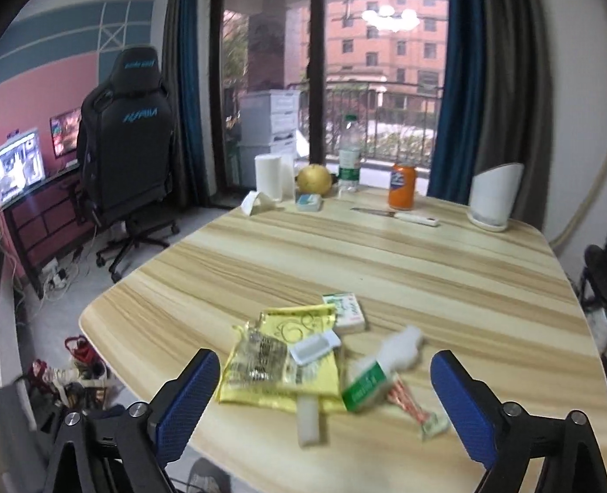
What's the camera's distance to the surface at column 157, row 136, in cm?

Somewhere near 120.3 centimetres.

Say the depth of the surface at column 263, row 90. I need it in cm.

It's about 196.7 centimetres away.

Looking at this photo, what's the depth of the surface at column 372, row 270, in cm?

Estimated at 39.9 centimetres.

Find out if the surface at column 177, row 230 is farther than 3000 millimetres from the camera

no

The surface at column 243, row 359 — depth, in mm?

About 247 millimetres from the camera.

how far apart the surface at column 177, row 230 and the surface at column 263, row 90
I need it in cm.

131.2 centimetres or so.

